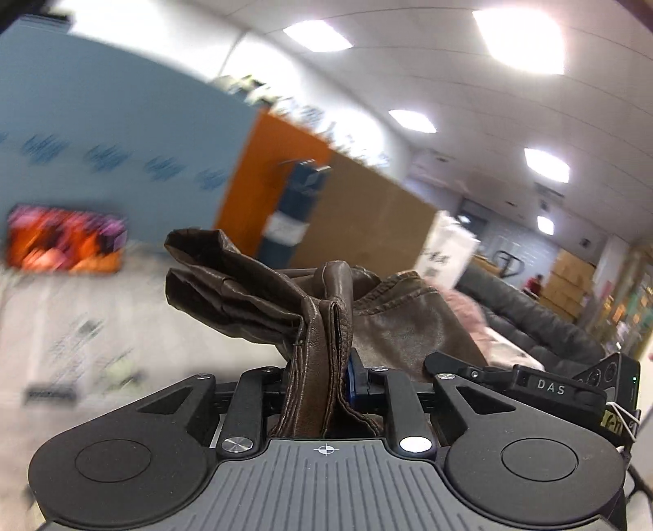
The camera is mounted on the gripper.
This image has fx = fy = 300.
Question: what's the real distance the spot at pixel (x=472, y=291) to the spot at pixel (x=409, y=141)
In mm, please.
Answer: Roughly 4623 mm.

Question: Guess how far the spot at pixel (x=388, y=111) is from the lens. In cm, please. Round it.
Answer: The depth is 436 cm.

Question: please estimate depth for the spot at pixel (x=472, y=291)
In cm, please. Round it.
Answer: The spot at pixel (x=472, y=291) sits about 187 cm away.

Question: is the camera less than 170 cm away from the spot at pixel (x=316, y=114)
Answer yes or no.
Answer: No.

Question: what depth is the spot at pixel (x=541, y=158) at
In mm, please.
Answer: Approximately 2924 mm.

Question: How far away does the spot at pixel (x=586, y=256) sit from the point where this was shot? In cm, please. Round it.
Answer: Depth: 455 cm.

